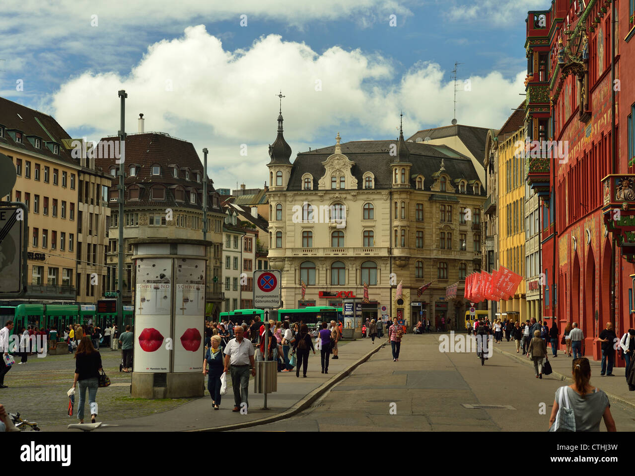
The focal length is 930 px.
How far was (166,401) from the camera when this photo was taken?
20271 mm

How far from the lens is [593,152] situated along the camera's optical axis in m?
39.4

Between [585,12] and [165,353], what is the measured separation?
83.3ft

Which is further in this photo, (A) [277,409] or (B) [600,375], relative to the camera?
(B) [600,375]

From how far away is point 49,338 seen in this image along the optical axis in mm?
51461

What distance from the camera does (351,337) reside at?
256 ft

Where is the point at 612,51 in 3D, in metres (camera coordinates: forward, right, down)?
(32.83, 10.39, -6.55)

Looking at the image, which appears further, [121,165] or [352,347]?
[352,347]

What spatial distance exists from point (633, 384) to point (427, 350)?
37.5 m

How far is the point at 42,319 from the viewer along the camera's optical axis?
57.2 meters

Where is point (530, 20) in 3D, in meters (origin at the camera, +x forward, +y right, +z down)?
(54.57, 12.44, -12.72)

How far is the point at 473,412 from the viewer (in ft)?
60.7

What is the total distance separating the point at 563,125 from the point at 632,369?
1293 inches

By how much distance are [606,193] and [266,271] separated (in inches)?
609

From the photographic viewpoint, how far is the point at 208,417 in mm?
17066

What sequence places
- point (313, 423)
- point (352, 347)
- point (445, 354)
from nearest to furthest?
point (313, 423), point (445, 354), point (352, 347)

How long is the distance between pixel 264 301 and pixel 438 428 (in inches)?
201

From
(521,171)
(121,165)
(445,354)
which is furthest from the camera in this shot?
(521,171)

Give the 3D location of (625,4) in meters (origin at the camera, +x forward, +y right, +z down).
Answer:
(31.76, 10.48, -7.95)

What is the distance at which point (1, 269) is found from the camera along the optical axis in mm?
6402

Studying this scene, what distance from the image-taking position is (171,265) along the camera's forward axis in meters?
21.1

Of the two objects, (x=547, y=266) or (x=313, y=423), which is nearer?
(x=313, y=423)

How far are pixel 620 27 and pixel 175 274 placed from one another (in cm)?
1976
